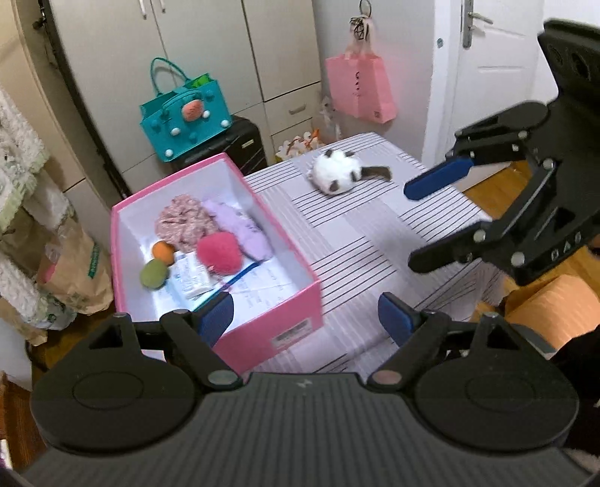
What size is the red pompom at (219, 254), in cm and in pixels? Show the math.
Physical size ≈ 5.7 cm
Opposite edges: (212, 233), (226, 275)
Size in pixels = √((226 − 212)² + (275 − 233)²) = 44 px
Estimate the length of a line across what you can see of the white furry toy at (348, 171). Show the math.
Physical size ≈ 6.0 cm
Opposite edges: (343, 151), (352, 187)
Size in pixels = √((352 − 343)² + (187 − 151)²) = 37 px
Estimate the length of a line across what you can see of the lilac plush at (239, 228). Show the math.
Physical size ≈ 11.1 cm
Opposite edges: (213, 201), (269, 258)
Size in pixels = √((269 − 213)² + (258 − 201)²) = 80 px
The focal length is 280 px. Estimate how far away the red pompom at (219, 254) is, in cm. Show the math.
Distance from the camera = focal length × physical size ÷ size in pixels = 280 × 5.7 ÷ 44 = 36.3 cm
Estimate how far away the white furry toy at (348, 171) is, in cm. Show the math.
Distance from the camera = focal length × physical size ÷ size in pixels = 280 × 6.0 ÷ 37 = 45.4 cm
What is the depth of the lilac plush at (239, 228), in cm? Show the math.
Distance from the camera = focal length × physical size ÷ size in pixels = 280 × 11.1 ÷ 80 = 38.9 cm
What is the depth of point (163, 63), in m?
0.781
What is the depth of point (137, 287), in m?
0.319
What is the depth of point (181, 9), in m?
0.684
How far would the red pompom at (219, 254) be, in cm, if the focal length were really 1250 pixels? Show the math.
Distance from the camera = focal length × physical size ÷ size in pixels = 1250 × 5.7 ÷ 44 = 161.9 cm
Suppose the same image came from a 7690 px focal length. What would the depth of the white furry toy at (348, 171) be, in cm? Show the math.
Distance from the camera = focal length × physical size ÷ size in pixels = 7690 × 6.0 ÷ 37 = 1247.0 cm
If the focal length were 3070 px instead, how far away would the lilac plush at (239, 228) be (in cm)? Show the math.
Distance from the camera = focal length × physical size ÷ size in pixels = 3070 × 11.1 ÷ 80 = 426.0 cm
